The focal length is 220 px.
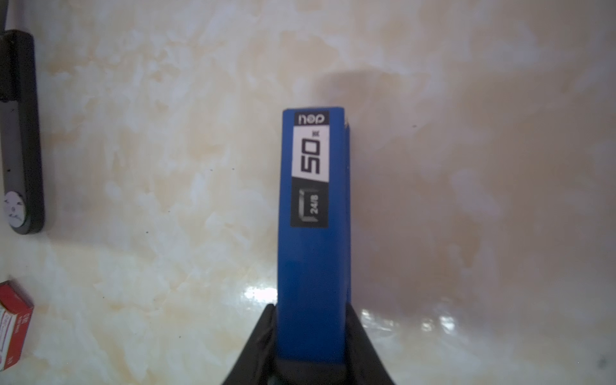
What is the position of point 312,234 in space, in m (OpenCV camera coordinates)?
(0.002, 0.013, 0.072)

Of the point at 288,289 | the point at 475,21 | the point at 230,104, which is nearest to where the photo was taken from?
the point at 288,289

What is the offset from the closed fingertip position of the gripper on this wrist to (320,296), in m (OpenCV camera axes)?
(0.006, -0.019, -0.024)

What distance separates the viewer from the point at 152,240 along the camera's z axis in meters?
0.153

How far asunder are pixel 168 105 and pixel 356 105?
120mm

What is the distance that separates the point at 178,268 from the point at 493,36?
0.684 ft

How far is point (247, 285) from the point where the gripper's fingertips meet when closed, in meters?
0.054

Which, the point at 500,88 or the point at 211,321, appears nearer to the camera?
the point at 500,88

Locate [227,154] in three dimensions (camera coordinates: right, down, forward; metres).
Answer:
(-0.048, -0.022, 0.131)

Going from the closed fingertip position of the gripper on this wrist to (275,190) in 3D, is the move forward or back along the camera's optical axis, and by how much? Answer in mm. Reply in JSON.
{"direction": "forward", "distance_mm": 30}

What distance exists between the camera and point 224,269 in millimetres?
138

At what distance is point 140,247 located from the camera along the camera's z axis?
0.157 meters

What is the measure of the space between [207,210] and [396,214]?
112 millimetres

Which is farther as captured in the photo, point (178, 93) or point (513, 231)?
point (178, 93)

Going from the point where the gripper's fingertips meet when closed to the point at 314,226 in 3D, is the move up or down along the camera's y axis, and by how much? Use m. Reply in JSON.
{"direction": "up", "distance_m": 0.040}

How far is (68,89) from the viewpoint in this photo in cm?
16.5

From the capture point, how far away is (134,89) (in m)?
0.147

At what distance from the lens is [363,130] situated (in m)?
0.109

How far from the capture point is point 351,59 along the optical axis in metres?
0.108

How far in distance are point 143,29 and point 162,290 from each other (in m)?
0.166

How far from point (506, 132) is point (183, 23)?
0.182m

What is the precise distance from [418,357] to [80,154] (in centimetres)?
26.1

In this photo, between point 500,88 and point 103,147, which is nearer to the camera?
point 500,88

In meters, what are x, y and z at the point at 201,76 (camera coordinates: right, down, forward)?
(-0.064, -0.067, 0.132)

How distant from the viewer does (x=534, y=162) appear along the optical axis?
9.1 centimetres

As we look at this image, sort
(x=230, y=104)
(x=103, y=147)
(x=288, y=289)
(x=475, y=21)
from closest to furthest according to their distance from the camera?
1. (x=288, y=289)
2. (x=475, y=21)
3. (x=230, y=104)
4. (x=103, y=147)

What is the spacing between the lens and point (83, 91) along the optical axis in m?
0.161
